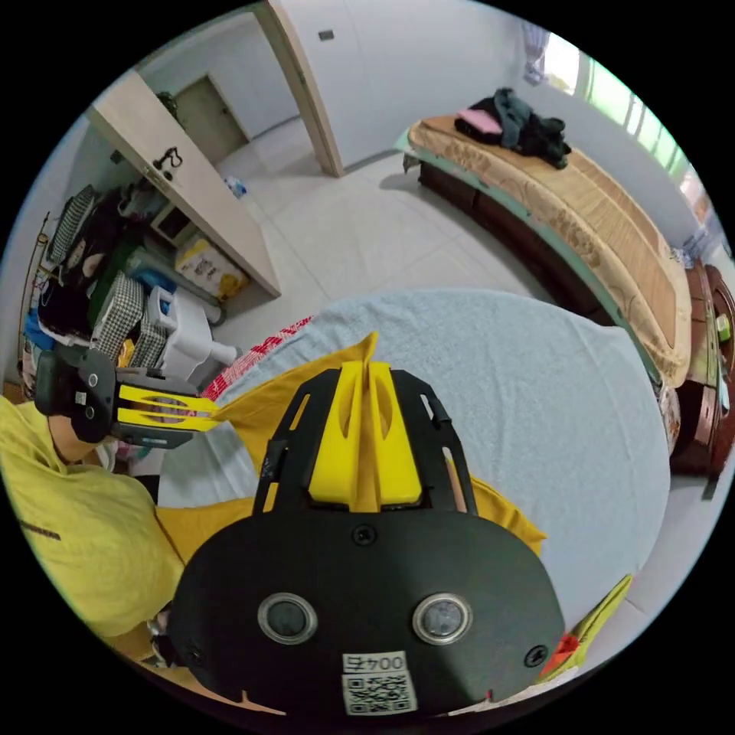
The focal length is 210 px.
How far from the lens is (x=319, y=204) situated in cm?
124.4

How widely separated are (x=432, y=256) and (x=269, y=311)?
0.938 metres

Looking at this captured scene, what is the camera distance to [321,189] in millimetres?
1263

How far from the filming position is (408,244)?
3.468 ft

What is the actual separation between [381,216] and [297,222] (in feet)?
1.940

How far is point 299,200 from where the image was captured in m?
1.281

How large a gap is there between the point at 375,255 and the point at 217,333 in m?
1.050

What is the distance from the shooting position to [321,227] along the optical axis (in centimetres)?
119.2

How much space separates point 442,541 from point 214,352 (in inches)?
44.13

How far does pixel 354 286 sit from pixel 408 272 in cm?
28.9

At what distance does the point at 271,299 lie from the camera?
1.121 m

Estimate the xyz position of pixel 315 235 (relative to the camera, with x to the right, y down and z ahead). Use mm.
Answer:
(-339, -875, 1175)

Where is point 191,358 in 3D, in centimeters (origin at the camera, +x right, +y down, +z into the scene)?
(-80.0, -6.4, 76.6)

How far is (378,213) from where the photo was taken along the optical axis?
3.736ft

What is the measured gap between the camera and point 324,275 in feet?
3.602

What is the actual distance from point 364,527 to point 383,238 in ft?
4.404

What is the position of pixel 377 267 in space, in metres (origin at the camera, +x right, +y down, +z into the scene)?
(0.052, -0.564, 1.065)

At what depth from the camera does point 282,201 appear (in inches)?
51.25
